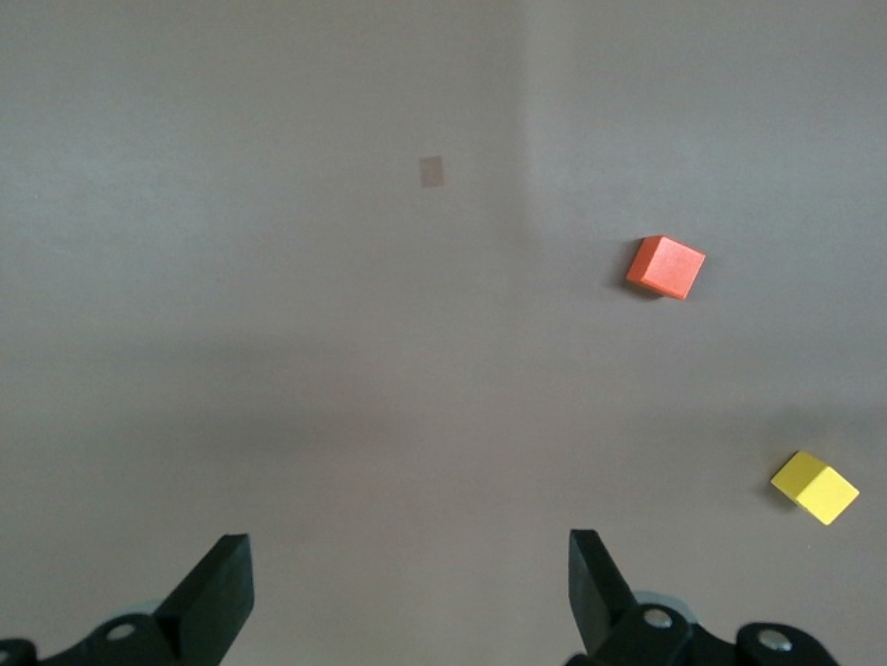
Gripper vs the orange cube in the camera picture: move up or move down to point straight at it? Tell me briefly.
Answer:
It's up.
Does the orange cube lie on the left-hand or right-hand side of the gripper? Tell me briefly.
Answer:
Looks like right.
